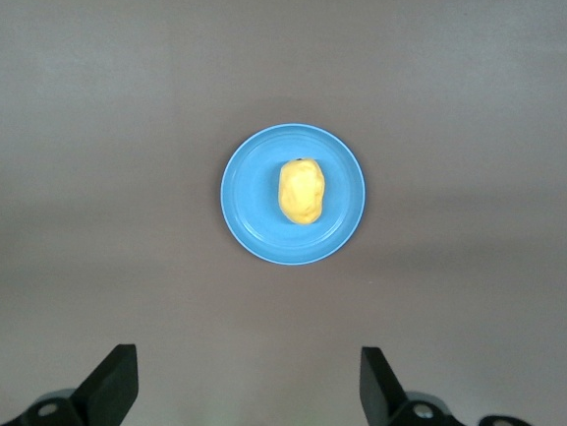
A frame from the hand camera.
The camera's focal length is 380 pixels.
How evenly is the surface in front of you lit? Fairly evenly, with faint soft shadows
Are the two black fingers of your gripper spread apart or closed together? Spread apart
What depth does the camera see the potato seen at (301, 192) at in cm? 48.7
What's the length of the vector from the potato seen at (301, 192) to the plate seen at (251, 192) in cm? 8.2
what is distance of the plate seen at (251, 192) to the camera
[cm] 53.3
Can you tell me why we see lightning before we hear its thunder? Light travels much faster than sound, so the flash reaches us first.
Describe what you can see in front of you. A round blue plate sits on a plain greyish-brown surface, with a lumpy yellow object resting on it. The two black fingers of my gripper show at the bottom of the view. The rest of the surface is empty.
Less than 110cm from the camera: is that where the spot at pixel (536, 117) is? yes
